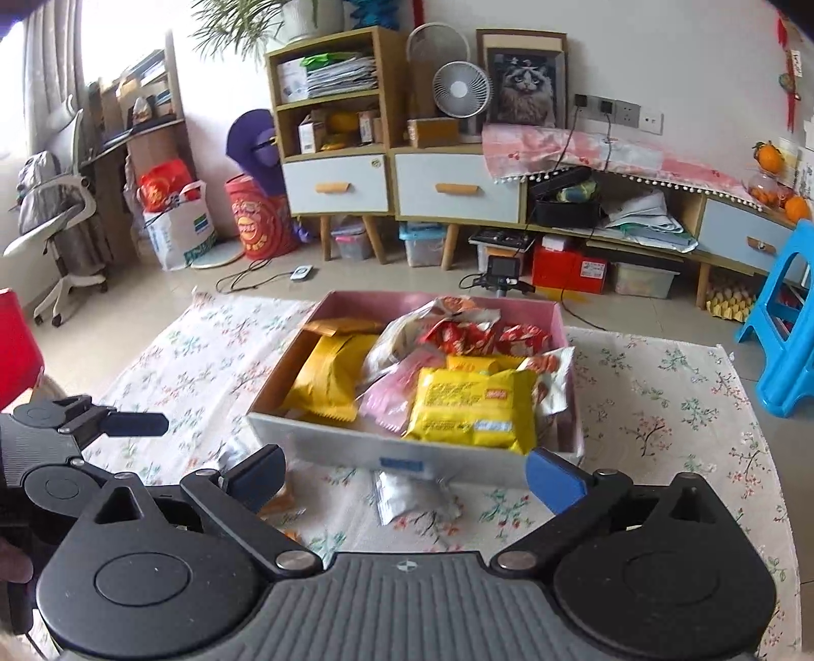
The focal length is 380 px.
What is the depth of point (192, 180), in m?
1.371
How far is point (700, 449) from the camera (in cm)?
26.3
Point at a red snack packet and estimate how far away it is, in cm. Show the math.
Position in the image: (456, 338)
Edge pixels: (423, 336), (494, 339)
Apparent size = √((494 - 423)² + (339 - 336)²) = 71 px
True size ≈ 6.3 cm
Depth = focal length × true size / apparent size = 380 × 6.3 / 71 = 33.7 cm
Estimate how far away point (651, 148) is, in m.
0.794
